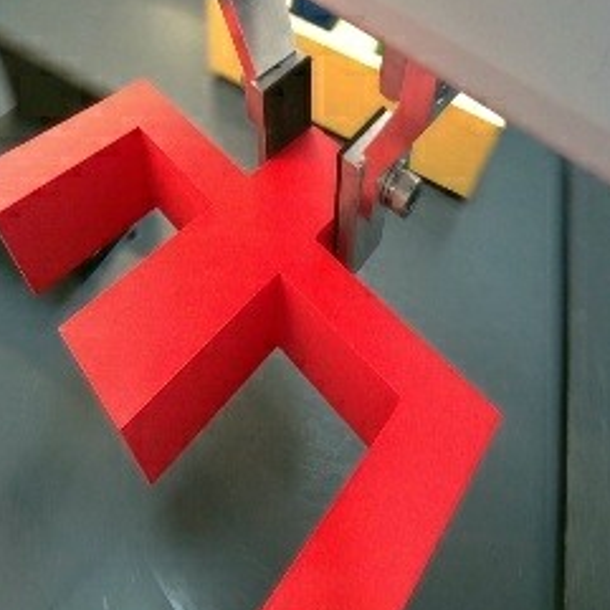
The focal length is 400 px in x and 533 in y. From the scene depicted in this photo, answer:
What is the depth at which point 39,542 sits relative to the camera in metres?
0.165

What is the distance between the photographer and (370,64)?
0.924 feet

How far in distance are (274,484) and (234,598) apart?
0.040 meters

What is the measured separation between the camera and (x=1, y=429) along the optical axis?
183 millimetres

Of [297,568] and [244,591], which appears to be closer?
[297,568]

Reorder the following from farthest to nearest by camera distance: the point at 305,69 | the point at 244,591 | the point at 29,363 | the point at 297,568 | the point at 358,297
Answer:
1. the point at 29,363
2. the point at 244,591
3. the point at 305,69
4. the point at 358,297
5. the point at 297,568

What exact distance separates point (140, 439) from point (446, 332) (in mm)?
196

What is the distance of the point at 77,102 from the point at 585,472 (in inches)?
12.94

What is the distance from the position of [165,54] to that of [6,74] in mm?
128

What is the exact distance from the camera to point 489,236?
296mm

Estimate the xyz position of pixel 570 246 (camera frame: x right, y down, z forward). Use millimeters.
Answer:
(194, -32, 290)

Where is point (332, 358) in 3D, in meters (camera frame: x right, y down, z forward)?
(0.008, 0.012, 0.120)

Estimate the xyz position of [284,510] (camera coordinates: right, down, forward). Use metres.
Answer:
(-0.010, 0.072, 0.186)

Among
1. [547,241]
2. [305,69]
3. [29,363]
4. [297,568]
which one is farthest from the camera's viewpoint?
[547,241]

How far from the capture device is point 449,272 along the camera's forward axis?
10.77 inches

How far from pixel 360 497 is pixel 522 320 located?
0.216m

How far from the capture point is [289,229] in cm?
13.0

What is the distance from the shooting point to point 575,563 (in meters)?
0.184

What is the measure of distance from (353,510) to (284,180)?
8.7cm

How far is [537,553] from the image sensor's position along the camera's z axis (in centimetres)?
19.5

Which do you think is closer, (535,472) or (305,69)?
(305,69)

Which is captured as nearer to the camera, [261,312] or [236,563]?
[261,312]

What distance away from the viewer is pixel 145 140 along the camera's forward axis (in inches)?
5.98
